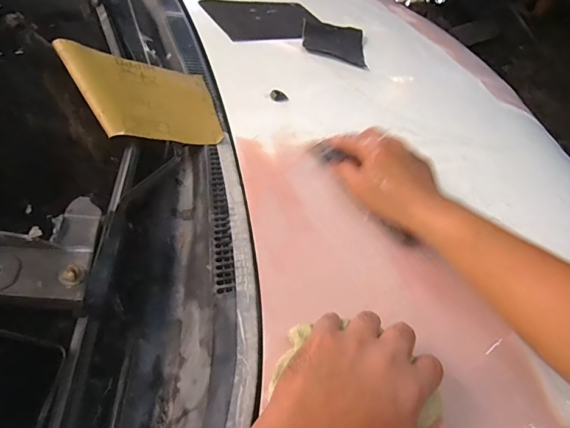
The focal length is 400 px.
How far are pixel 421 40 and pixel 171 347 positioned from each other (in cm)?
84.5

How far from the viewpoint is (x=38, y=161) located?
38.5cm

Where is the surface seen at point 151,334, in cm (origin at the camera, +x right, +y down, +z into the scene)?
(-11.3, 10.2, 34.0)

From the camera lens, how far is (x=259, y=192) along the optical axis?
0.445 m

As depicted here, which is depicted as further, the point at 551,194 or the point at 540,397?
the point at 551,194

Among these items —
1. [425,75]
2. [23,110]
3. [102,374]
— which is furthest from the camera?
[425,75]

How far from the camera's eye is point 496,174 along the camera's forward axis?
2.005ft

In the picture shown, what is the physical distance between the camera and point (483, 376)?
0.383 meters

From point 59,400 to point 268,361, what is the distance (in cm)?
15.0

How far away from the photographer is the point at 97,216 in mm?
348

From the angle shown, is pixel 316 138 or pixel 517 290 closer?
pixel 517 290

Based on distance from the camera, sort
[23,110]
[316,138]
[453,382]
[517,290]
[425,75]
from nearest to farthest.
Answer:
[517,290] < [453,382] < [23,110] < [316,138] < [425,75]

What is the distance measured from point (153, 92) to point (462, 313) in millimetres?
434

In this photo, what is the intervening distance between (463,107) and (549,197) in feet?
0.704

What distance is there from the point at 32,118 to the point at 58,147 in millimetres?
41

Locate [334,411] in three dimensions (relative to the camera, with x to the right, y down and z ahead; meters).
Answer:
(0.030, 0.120, 0.244)

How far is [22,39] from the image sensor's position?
474 millimetres

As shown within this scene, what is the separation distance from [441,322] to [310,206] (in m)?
0.179

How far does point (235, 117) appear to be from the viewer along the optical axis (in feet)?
1.708

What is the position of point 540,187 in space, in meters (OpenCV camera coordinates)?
(0.413, -0.043, 0.648)

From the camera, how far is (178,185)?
0.471 meters

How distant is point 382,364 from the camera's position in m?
0.265

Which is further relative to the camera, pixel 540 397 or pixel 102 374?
pixel 540 397
